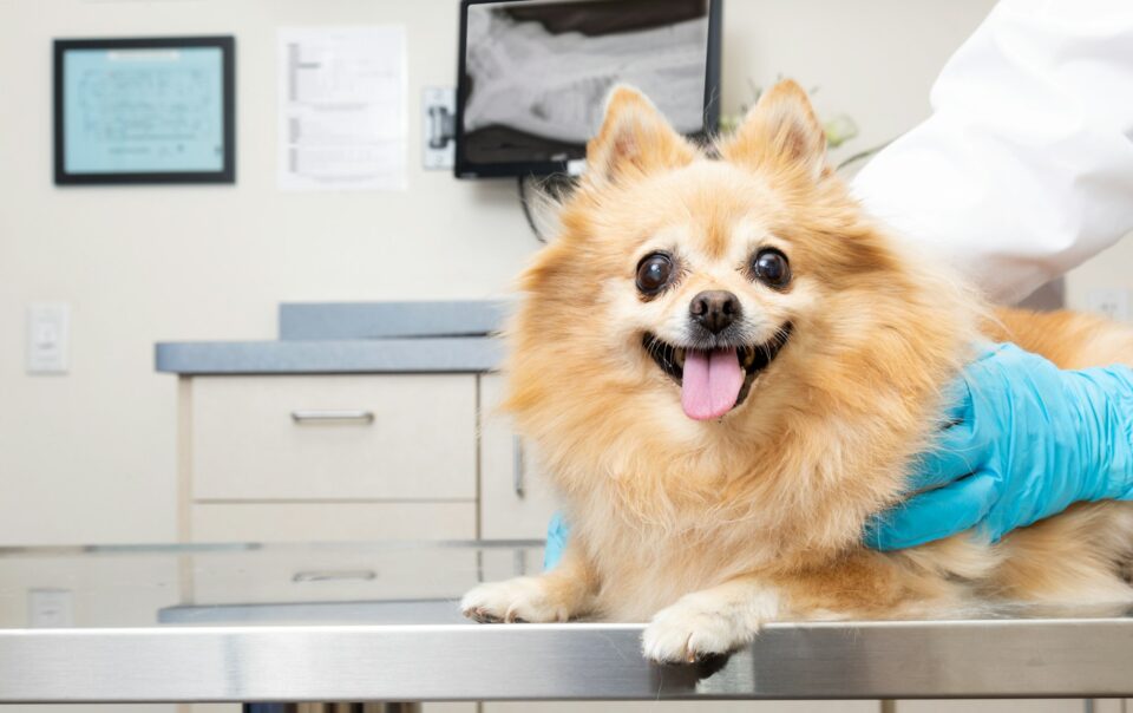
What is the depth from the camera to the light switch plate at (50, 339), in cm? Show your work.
Opposite edges: (48, 302), (47, 375)
Actual span across the line of sight ~ 22.0 cm
Span in pixels = sqrt((48 - 47)**2 + (375 - 302)**2) = 73 px
Focal length ~ 1080 px
Depth = focal length * actual span / span in pixels = 1080 * 22.0 / 73 = 325.5 cm
